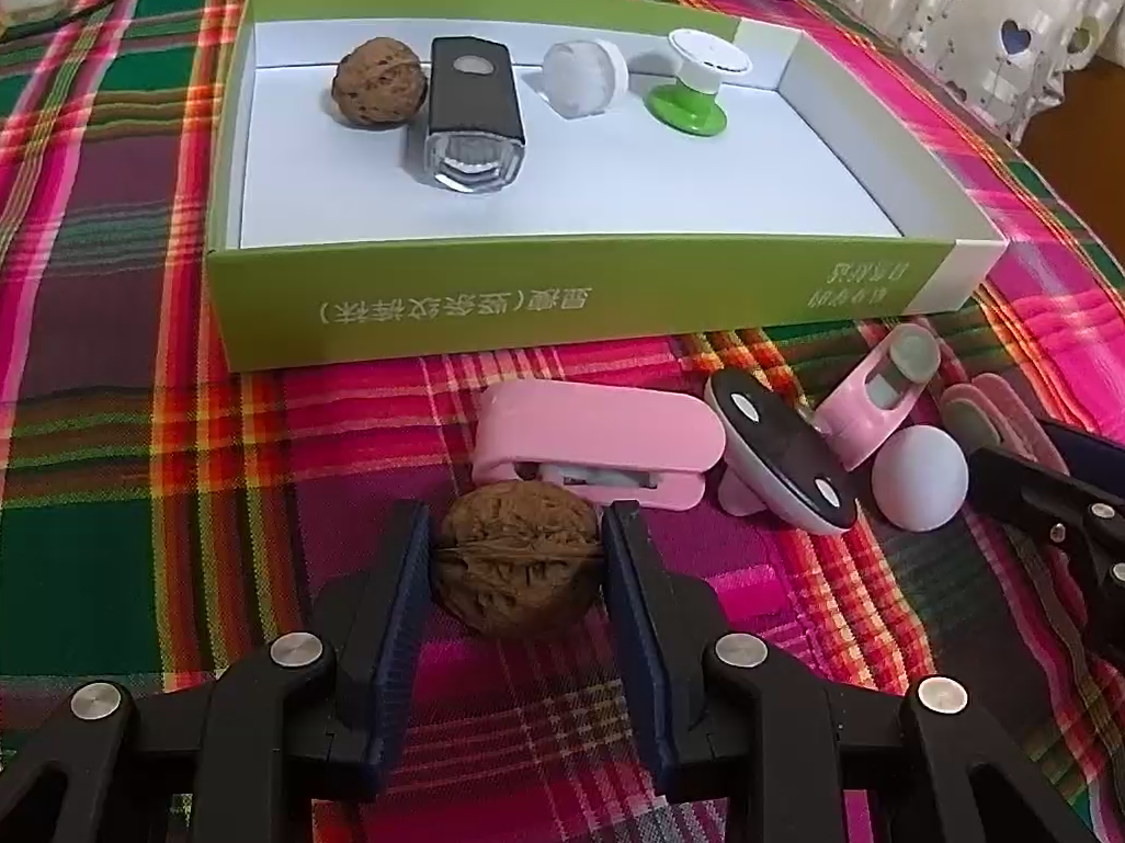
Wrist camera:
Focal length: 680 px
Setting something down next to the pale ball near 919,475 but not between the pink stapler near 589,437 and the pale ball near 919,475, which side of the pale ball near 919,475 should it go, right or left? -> right
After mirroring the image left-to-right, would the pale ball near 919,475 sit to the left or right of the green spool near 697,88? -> left
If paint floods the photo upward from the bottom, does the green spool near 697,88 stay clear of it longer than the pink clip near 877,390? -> yes
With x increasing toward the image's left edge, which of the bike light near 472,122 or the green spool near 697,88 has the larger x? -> the bike light
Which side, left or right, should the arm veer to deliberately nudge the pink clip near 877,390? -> right
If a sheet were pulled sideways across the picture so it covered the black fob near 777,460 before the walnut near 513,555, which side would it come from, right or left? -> right
